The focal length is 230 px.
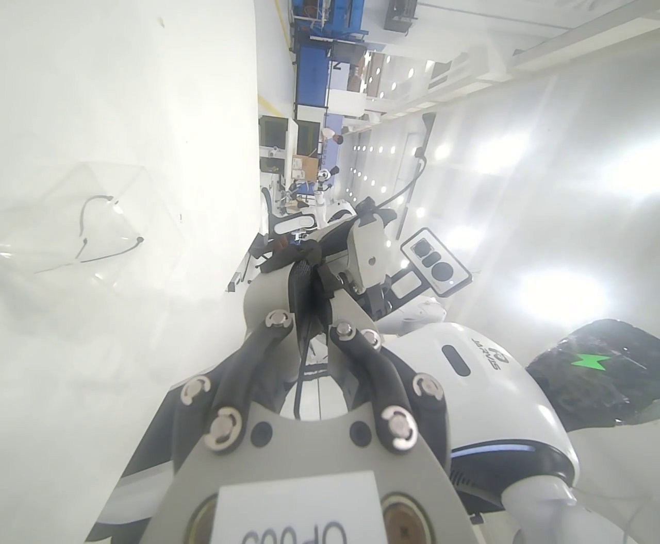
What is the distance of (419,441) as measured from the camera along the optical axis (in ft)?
0.195

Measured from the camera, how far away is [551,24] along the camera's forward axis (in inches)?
137.63

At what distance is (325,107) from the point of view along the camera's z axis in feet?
17.033

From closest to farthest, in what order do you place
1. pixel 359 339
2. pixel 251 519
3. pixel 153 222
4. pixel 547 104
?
pixel 251 519 < pixel 359 339 < pixel 153 222 < pixel 547 104

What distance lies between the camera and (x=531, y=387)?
40.6cm

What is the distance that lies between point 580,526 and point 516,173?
5.012 metres

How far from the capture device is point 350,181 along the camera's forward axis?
6.625 m

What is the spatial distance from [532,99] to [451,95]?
1427 mm

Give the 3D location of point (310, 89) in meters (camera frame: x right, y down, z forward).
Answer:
(-0.146, -3.818, 4.855)

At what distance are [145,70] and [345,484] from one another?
1.181 feet

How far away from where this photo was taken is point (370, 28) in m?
3.954

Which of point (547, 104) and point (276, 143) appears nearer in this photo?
point (276, 143)

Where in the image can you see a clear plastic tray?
[51, 196]

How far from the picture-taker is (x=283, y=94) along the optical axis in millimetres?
4168

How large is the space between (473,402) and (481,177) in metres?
5.263

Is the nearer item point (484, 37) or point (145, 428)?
point (145, 428)

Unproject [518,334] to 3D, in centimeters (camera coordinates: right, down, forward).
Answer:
(320.3, 102.9, 366.6)

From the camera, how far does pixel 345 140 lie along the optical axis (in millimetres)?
6312
